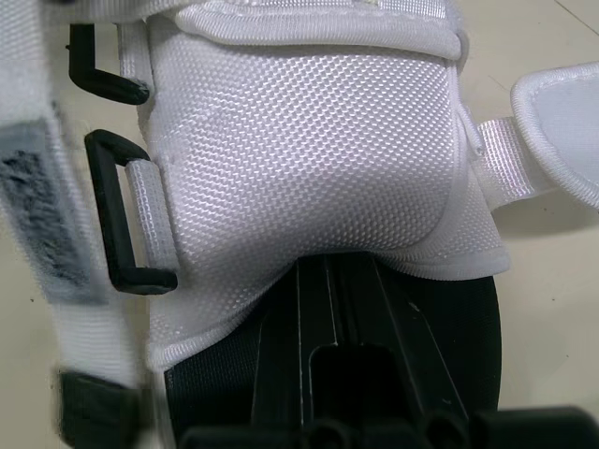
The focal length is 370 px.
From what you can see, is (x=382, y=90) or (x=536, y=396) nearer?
(x=382, y=90)

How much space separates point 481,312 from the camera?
88 mm

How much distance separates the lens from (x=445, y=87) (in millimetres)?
78

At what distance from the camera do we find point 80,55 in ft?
0.23

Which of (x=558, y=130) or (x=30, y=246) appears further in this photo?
(x=558, y=130)

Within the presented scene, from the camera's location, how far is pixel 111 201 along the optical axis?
0.199 feet

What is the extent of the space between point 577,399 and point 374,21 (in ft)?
0.40

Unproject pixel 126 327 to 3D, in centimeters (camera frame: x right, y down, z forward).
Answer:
(-3.2, 1.9, 6.7)

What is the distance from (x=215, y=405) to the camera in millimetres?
76

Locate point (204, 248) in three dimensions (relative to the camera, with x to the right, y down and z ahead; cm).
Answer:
(-1.8, 0.4, 6.8)

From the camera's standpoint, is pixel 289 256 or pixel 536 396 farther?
pixel 536 396

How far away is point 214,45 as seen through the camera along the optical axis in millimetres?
73

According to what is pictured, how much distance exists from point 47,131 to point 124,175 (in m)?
0.01

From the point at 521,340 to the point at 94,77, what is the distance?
0.452 feet

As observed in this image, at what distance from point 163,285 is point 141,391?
0.03 meters

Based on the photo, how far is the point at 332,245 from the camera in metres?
0.07

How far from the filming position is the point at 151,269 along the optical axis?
0.06 metres

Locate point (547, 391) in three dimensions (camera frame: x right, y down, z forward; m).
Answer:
(0.075, 0.050, 0.110)

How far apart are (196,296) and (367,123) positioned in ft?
0.15

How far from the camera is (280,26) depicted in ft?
0.23

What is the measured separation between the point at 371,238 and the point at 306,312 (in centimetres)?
2.0
